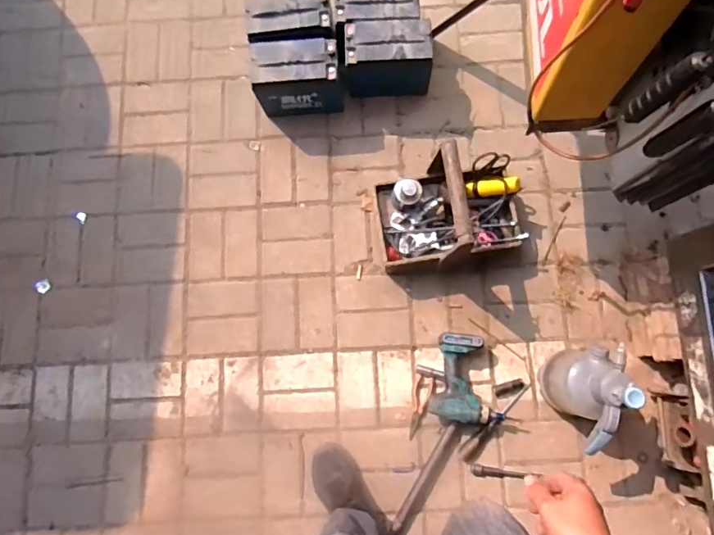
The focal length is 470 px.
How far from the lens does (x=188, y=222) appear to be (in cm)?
127.9

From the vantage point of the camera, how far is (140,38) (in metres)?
1.377

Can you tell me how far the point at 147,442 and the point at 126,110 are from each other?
0.900 metres

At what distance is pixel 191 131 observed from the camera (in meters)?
1.331

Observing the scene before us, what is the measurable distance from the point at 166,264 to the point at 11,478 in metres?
0.639

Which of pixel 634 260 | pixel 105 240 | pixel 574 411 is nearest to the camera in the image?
pixel 574 411

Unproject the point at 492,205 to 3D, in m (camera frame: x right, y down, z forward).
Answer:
(0.328, -0.151, 1.129)

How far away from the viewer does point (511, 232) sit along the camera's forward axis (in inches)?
46.55

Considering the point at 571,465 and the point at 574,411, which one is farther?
the point at 571,465

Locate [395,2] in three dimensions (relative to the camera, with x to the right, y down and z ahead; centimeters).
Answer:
(9.7, -67.0, 116.6)

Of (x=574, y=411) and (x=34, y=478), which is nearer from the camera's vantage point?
(x=574, y=411)

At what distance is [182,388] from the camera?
122.0 centimetres

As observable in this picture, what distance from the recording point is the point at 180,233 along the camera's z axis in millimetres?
1279

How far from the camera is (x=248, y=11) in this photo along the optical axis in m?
1.185

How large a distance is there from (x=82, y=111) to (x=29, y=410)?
2.689 feet

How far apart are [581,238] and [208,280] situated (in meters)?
0.981

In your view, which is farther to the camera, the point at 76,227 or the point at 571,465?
the point at 76,227

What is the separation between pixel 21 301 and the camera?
4.177 ft

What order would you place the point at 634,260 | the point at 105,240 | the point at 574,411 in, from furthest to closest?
the point at 105,240 > the point at 634,260 > the point at 574,411

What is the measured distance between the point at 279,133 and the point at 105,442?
919 mm

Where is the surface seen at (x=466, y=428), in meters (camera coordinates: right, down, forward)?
(0.264, 0.387, 1.142)

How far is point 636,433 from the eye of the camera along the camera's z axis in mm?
1133

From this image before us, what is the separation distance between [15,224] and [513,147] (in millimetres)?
1368
